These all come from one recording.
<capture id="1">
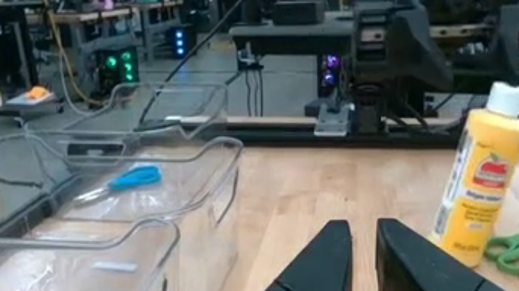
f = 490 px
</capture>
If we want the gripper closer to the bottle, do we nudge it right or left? right
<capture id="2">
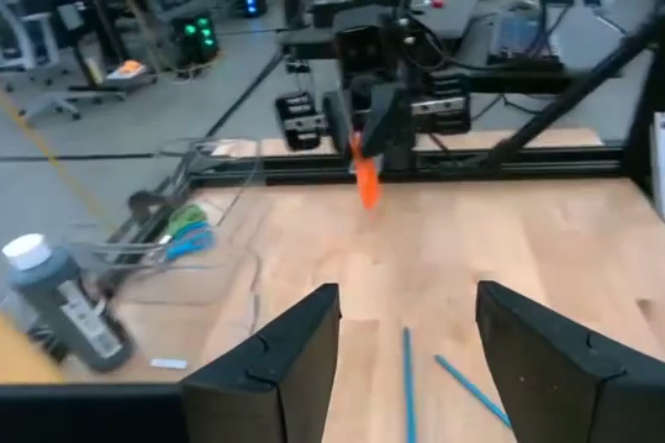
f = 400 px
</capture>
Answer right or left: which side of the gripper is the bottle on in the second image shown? left
